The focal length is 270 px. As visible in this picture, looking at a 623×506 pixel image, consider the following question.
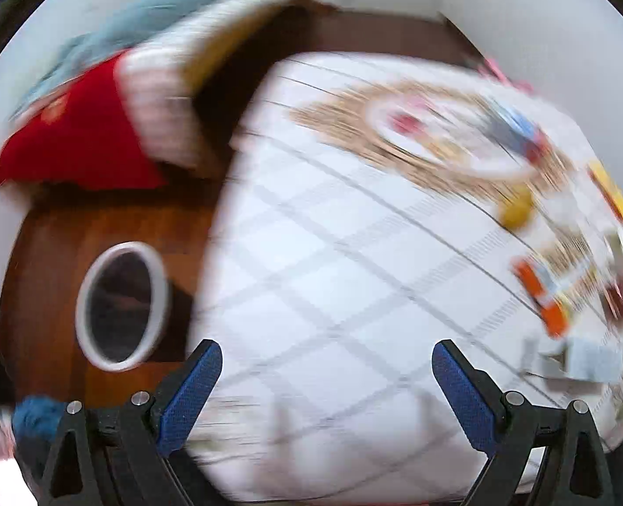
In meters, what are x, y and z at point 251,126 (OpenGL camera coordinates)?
(-0.071, 0.149, -0.286)

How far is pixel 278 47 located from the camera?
3.966 ft

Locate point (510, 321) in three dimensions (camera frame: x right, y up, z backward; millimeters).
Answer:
(164, -55, -172)

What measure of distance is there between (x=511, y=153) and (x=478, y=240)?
154mm

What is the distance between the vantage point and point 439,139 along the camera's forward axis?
25.5cm

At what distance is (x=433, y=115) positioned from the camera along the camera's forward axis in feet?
0.897

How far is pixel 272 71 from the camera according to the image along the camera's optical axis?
107.3cm

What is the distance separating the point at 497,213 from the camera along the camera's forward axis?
0.213m

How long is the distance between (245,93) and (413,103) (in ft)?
3.202

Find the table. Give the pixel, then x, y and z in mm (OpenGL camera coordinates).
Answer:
(345, 274), at (26, -17, -203)

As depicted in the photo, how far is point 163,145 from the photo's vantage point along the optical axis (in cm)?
57.6

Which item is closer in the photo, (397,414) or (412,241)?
(397,414)

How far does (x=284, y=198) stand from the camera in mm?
237

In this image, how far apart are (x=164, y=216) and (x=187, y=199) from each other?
0.097 m

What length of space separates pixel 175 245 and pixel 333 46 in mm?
1315

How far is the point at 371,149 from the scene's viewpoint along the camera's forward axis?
253 millimetres

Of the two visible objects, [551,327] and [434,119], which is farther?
[434,119]

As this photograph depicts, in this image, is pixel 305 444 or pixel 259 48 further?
pixel 259 48
